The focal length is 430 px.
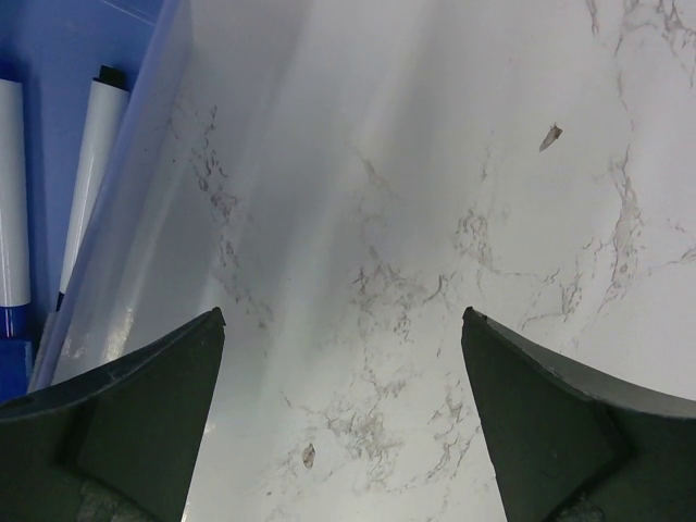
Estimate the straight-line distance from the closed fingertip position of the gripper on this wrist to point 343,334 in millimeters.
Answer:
32

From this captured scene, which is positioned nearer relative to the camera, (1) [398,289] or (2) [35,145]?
(2) [35,145]

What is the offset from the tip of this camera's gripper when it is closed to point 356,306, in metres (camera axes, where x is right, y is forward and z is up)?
(0.006, 0.028, 0.002)

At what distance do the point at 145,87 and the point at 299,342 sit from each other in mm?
107

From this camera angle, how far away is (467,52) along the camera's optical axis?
0.160m

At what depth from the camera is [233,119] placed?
14.5cm

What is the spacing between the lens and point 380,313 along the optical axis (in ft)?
0.593

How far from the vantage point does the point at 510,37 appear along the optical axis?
0.533 ft

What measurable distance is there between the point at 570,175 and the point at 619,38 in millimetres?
58

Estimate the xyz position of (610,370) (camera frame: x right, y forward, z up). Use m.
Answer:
(0.142, 0.226, -0.058)

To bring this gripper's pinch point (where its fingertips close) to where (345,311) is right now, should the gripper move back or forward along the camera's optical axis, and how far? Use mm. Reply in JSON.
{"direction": "forward", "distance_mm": 27}

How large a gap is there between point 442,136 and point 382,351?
3.68 inches

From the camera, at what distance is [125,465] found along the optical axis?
3.31 inches

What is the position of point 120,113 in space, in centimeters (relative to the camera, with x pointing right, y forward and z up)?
(-7.3, 13.6, 4.8)

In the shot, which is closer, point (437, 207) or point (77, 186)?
point (77, 186)

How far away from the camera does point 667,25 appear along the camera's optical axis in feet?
0.586

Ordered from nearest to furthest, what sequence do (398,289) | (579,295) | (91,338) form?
(91,338) < (398,289) < (579,295)

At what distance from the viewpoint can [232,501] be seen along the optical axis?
18.8cm

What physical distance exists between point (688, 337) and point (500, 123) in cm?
17.5

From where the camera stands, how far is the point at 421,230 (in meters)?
0.175

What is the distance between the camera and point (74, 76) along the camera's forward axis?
0.420 feet

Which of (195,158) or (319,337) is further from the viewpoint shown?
(319,337)

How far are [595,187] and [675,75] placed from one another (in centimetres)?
5.9

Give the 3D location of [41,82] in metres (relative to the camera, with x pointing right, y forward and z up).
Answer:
(-0.091, 0.126, 0.054)

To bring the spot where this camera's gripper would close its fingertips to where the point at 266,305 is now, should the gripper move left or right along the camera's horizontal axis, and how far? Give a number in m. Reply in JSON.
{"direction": "left", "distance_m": 0.029}

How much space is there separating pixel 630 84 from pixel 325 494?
0.230 metres

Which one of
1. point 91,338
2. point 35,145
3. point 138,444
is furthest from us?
point 91,338
